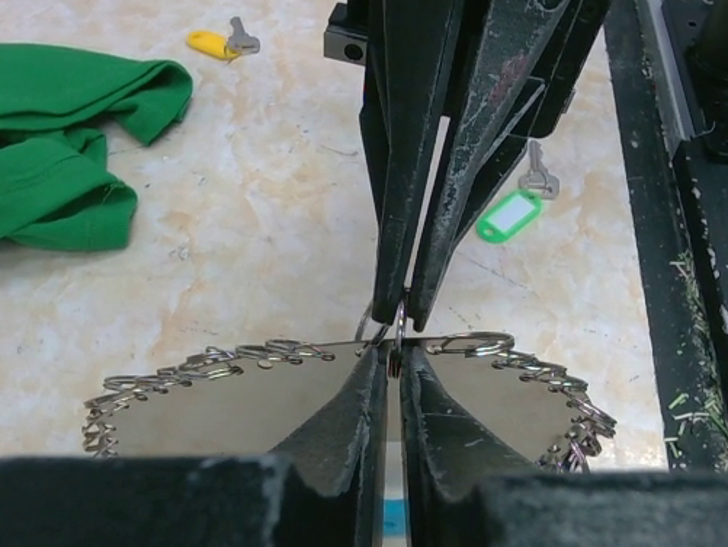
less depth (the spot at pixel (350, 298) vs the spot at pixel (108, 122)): spot at pixel (350, 298)
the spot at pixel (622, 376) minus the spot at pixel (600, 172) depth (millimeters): -84
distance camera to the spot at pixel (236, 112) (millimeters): 407
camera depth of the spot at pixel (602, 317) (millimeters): 303
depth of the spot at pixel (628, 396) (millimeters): 275
